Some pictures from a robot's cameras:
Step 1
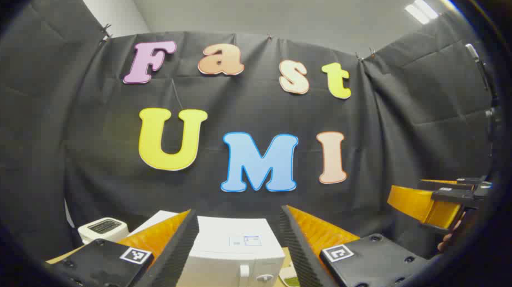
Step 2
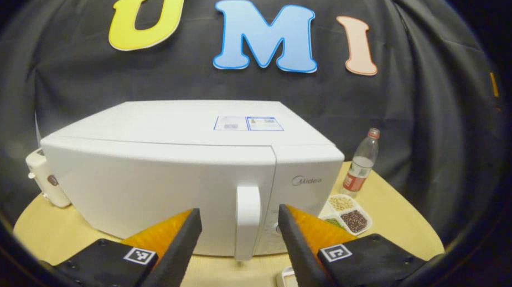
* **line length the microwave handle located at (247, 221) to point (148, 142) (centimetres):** 13.7
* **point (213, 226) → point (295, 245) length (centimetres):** 14.1
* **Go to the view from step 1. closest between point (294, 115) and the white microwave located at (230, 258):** white microwave located at (230, 258)
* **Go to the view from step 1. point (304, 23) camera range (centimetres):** 171.4
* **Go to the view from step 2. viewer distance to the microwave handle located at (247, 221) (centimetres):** 15.0
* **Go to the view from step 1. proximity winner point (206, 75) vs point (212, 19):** point (206, 75)
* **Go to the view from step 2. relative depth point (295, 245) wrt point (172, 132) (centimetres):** -10.1
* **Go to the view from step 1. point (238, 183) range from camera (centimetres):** 81.8
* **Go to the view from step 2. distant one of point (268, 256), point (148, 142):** point (268, 256)
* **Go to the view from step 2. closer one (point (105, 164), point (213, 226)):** point (105, 164)
